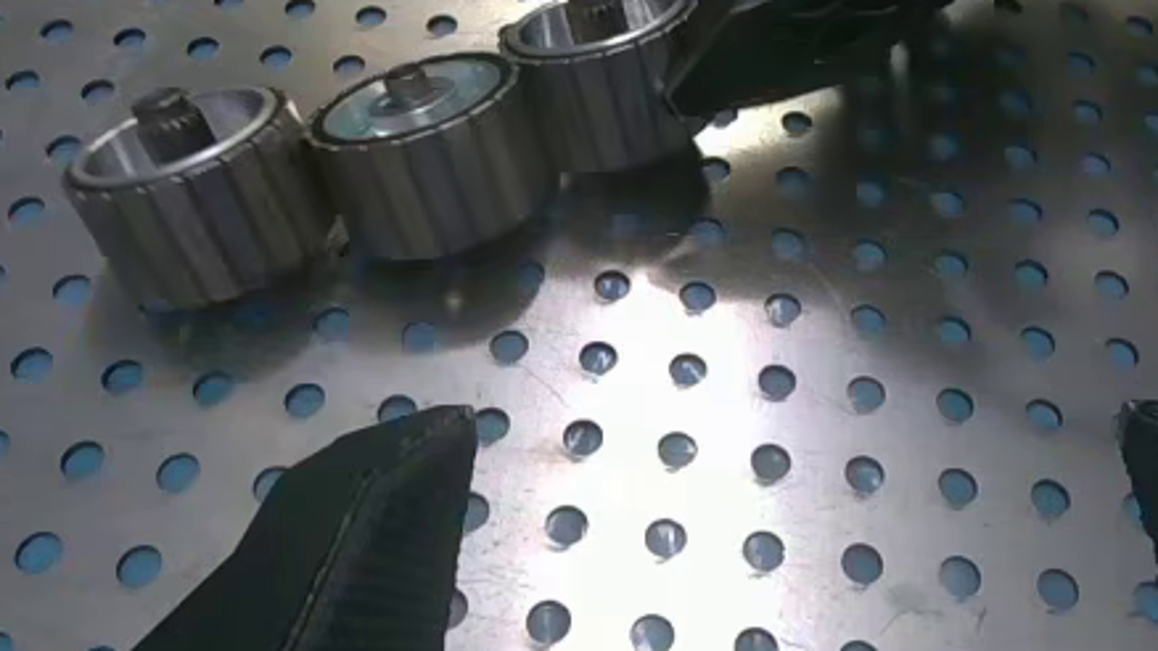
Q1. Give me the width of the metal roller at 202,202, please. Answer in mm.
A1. 34 millimeters

